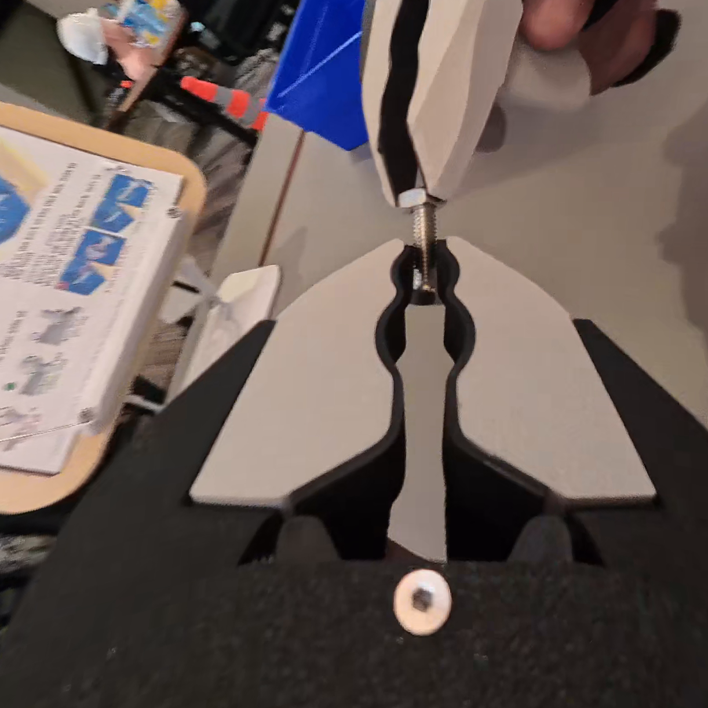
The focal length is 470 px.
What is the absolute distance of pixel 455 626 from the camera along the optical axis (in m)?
0.052

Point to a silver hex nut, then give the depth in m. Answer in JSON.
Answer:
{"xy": [410, 199], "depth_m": 0.129}

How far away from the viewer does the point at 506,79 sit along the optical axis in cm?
11.5

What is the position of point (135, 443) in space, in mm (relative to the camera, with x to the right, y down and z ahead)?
(-31, 12, 80)

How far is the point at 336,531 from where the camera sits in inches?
3.04

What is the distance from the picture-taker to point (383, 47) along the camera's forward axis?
142 mm

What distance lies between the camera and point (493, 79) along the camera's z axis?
108 millimetres

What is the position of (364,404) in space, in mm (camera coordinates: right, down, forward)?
(3, 7, 80)

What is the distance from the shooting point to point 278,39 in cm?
315.1

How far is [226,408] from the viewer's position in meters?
0.083

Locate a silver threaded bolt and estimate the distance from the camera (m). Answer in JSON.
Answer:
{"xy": [423, 233], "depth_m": 0.129}

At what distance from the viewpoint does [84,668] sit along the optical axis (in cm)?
5.6

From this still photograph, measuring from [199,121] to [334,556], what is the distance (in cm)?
534.9

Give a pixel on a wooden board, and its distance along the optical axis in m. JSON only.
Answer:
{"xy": [192, 183], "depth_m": 0.491}

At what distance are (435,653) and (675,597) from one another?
28 mm

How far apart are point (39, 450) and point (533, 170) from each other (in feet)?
1.441

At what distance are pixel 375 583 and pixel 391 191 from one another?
0.111m
